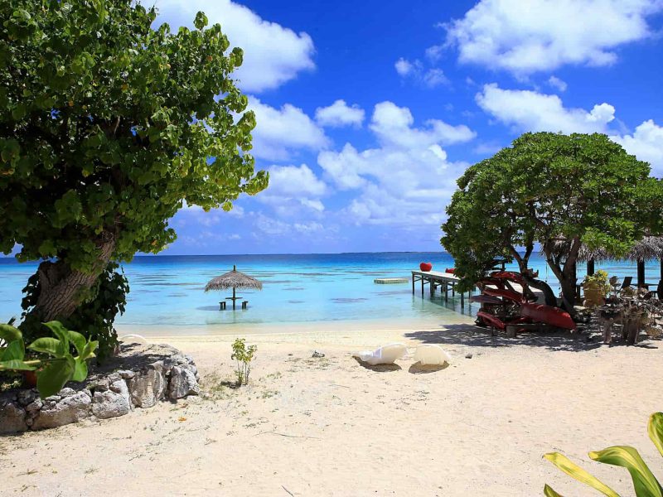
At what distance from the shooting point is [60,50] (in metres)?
4.71

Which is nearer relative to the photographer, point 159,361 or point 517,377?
point 159,361

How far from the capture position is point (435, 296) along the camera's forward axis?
30688 mm

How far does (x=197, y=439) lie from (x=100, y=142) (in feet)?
11.7

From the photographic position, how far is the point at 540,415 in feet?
20.7

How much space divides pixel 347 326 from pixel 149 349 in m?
10.7

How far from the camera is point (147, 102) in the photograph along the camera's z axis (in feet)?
18.7

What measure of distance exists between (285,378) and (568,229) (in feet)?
23.9

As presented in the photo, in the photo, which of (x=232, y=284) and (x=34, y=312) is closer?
(x=34, y=312)

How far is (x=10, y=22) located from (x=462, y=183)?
41.8 feet

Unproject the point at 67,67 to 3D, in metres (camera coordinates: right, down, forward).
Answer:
(-2.66, -1.82, 4.82)

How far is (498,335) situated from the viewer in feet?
41.4

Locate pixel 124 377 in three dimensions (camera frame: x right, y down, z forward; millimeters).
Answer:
(-2813, 1753, 6520)

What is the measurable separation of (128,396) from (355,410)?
306 centimetres

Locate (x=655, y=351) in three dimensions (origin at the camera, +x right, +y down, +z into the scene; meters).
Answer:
(6.67, 2.12, 9.85)

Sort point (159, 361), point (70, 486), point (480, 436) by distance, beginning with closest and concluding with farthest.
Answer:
1. point (70, 486)
2. point (480, 436)
3. point (159, 361)

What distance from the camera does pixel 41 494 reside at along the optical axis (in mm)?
4273

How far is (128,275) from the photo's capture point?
58.5m

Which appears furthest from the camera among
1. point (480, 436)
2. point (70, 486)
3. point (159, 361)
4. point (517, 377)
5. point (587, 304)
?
point (587, 304)

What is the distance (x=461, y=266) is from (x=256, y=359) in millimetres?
7028

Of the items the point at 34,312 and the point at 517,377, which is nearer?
the point at 34,312

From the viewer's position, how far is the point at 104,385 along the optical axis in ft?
20.5

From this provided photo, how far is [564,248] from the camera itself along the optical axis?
15016mm
